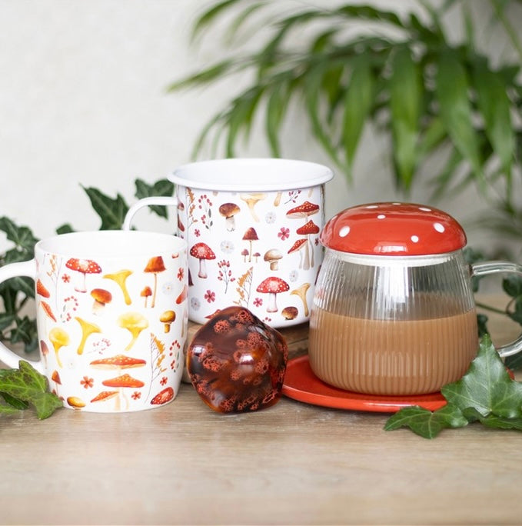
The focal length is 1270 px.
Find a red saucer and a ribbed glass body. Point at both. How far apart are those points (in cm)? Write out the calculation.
Red saucer: pixel (346, 398), depth: about 75.0 cm
Ribbed glass body: pixel (392, 323), depth: about 74.1 cm
Difference in the image plane: about 5.2 cm
Depth difference = 75.0 - 74.1 = 0.9 cm
Straight-line distance = sqrt(difference in the image plane^2 + depth difference^2) = sqrt(5.2^2 + 0.9^2) = 5.3 cm
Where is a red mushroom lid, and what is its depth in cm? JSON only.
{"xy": [393, 230], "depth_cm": 73.9}
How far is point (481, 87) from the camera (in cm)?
109.8
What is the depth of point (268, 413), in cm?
75.8
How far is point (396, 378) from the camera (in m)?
0.75
